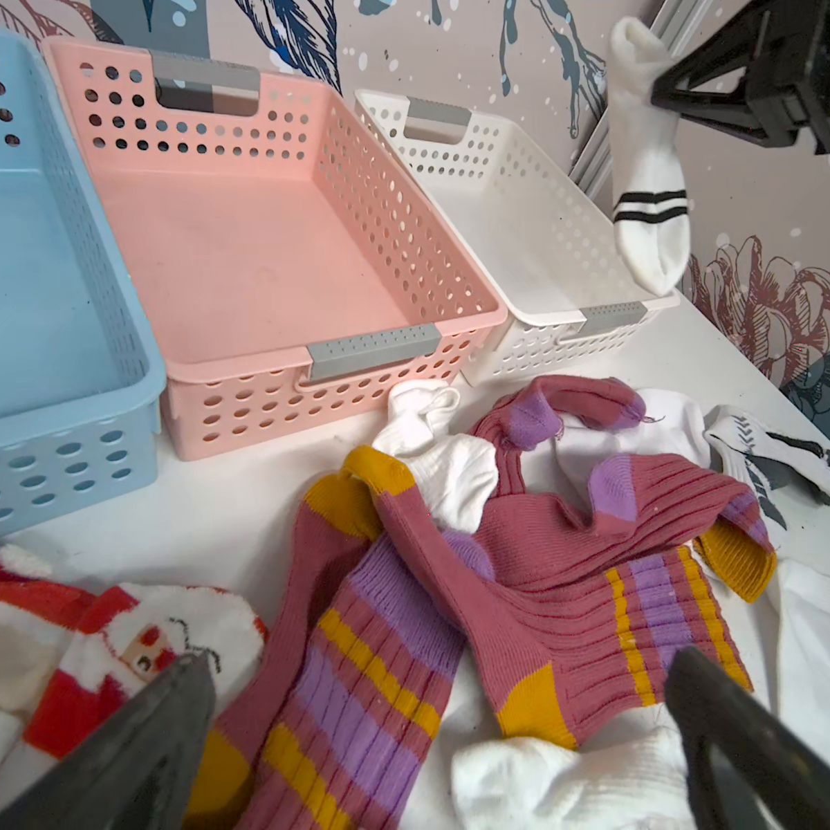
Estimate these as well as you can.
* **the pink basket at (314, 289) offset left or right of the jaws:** Left 0.10 m
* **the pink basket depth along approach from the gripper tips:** 0.31 m
